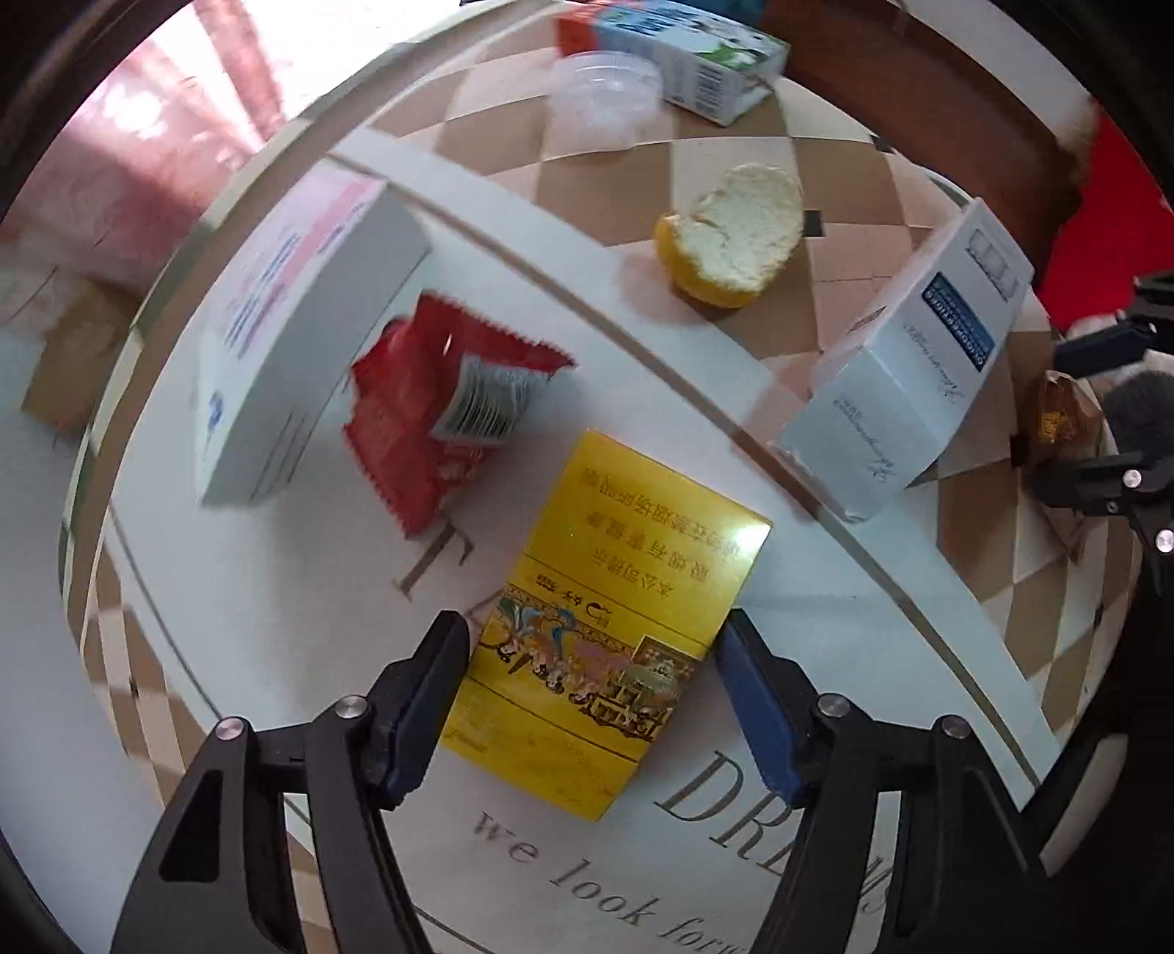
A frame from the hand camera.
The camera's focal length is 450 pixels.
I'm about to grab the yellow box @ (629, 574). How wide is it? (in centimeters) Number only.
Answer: 5.1
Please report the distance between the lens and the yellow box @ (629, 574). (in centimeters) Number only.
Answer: 10.6
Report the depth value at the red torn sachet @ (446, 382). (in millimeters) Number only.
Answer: 95
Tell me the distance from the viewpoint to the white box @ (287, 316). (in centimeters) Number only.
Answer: 10.0
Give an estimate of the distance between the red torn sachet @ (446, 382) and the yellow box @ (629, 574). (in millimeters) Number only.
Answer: 62
